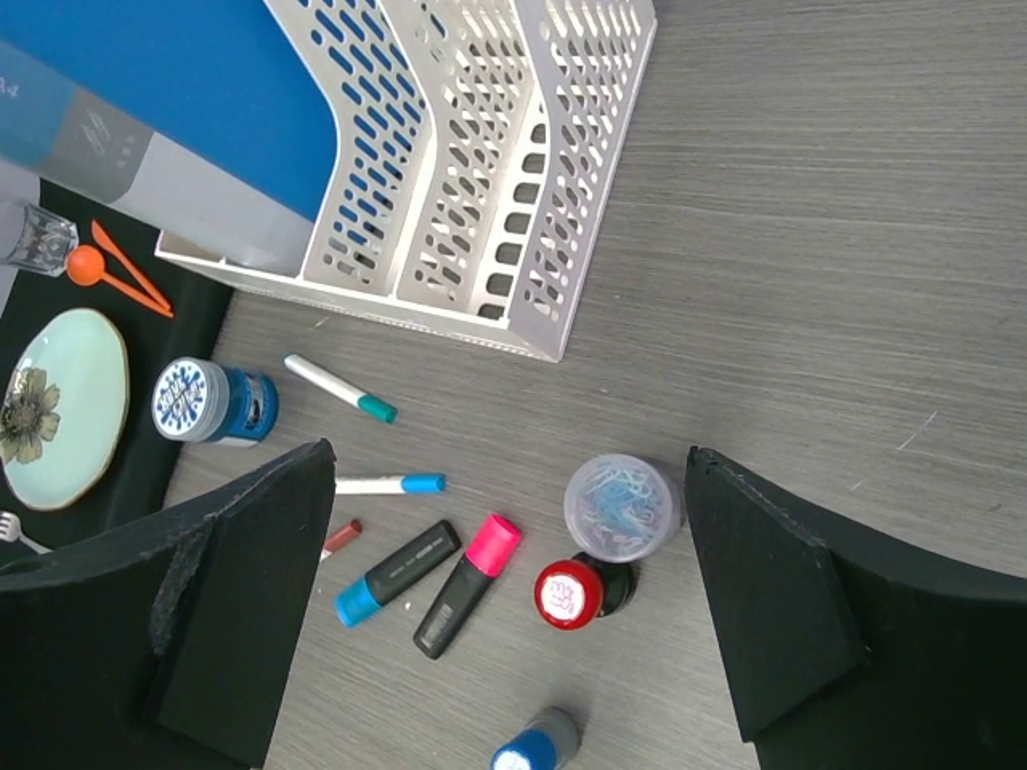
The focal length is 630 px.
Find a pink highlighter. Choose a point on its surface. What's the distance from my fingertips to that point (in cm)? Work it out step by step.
Where the fingertips would meet: at (503, 460), depth ≈ 14.9 cm
Pink highlighter: at (498, 538), depth ≈ 40.8 cm
Ahead = object depth − fingertip depth = 40.8 − 14.9 = 25.9 cm
Right of the fingertips ≈ -0.9 cm
Down from the fingertips ≈ 8.2 cm
Distance = √(ahead² + right² + down²) = √(25.9² + (-0.9)² + 8.2²) = 27.2 cm
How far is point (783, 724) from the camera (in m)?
0.10
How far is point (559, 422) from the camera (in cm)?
42.3
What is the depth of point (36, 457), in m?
0.63
